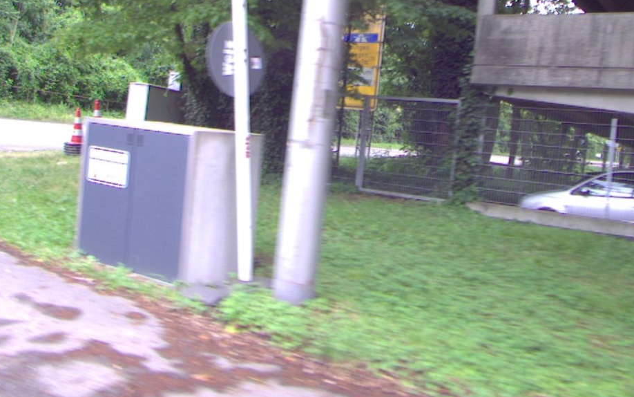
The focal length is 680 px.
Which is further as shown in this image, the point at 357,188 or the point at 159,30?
the point at 357,188

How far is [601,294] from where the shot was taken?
6.17m

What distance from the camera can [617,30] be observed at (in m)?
10.4

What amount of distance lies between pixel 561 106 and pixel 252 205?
7025 millimetres

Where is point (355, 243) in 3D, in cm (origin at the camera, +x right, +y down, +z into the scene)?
(46, 50, 801)

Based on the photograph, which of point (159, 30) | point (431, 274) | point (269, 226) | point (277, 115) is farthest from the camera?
point (277, 115)

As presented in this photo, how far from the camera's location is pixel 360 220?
9.21 m

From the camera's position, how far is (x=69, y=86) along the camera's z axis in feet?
125

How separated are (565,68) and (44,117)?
30.3 meters

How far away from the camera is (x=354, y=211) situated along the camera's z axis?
985 cm

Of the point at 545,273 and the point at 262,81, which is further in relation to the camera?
the point at 545,273

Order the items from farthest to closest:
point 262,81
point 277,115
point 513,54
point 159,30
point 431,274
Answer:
point 277,115
point 159,30
point 513,54
point 431,274
point 262,81

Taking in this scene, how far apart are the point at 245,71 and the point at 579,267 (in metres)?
4.13

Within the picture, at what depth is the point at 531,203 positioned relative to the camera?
1213 cm

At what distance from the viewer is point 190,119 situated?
1483cm

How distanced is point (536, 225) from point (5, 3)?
31683 millimetres

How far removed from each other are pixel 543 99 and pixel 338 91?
711cm

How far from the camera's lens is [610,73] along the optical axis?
408 inches

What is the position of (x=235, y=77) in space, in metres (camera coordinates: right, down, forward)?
(-0.65, -0.94, 5.52)

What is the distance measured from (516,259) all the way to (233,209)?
10.9 ft

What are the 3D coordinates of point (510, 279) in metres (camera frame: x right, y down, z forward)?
(1.85, 0.74, 6.42)

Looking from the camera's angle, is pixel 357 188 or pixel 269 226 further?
pixel 357 188

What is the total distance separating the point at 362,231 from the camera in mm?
8765
